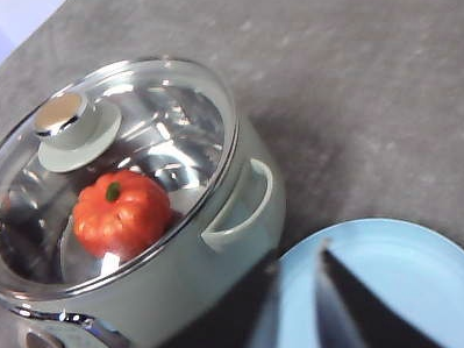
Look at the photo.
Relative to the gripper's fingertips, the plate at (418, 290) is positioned 3.8 in to the right, 6.9 in down and 9.3 in forward.
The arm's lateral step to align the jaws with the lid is 4.9 in to the left.
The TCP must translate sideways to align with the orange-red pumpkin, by 5.7 in to the left.
